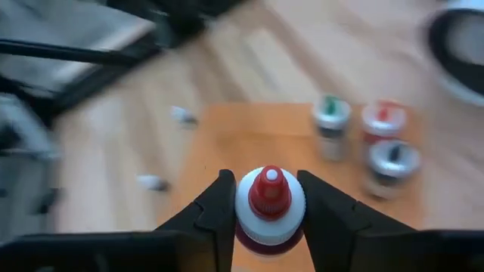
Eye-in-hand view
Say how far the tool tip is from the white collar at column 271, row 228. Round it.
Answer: Approx. 1in
